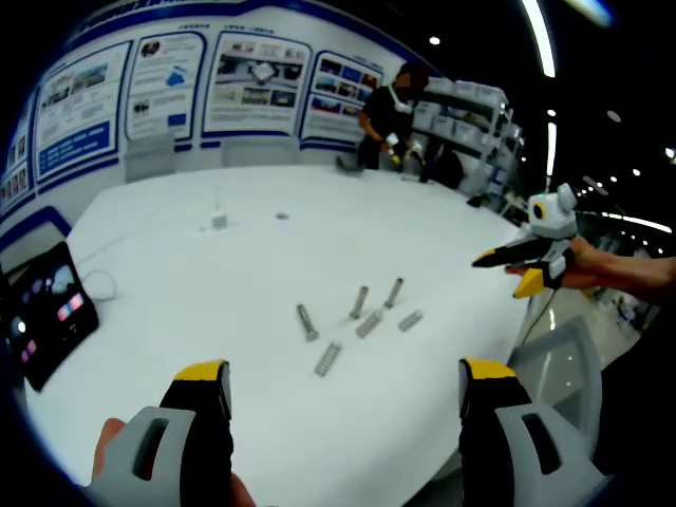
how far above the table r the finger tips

141 mm

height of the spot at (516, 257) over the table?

158 mm

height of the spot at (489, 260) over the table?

132 mm

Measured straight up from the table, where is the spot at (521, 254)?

166 mm

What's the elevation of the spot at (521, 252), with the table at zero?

170 mm

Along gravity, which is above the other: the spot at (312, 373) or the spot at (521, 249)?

the spot at (521, 249)

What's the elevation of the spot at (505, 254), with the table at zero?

152 mm

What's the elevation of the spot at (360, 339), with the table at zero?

0 mm

